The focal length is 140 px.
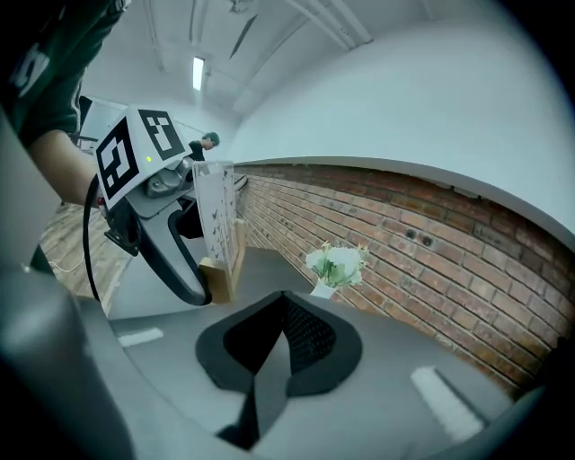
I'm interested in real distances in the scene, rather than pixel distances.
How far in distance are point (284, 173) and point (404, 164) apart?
0.96m

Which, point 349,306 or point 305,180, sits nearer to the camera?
point 349,306

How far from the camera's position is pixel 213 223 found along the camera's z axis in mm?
118

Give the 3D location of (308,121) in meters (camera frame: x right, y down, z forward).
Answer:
(0.161, -0.778, 0.851)

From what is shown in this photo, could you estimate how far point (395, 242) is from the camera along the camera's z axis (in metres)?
0.47

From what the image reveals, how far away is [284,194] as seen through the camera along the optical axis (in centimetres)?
112.9

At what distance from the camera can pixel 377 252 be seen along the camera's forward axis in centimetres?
52.5

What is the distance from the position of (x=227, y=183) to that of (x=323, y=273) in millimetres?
308

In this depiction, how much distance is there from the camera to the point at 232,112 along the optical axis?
9.943 feet

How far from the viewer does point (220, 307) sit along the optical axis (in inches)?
14.05

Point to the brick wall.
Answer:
(431, 260)

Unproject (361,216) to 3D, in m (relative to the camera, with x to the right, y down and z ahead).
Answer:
(0.365, -0.049, 0.613)

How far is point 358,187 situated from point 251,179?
4.930 feet

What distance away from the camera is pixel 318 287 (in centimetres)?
34.8

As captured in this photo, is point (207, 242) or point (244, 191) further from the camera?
point (244, 191)

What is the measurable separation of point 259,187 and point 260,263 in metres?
1.06

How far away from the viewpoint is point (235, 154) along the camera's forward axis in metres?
2.37

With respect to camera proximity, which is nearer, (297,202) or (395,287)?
(395,287)
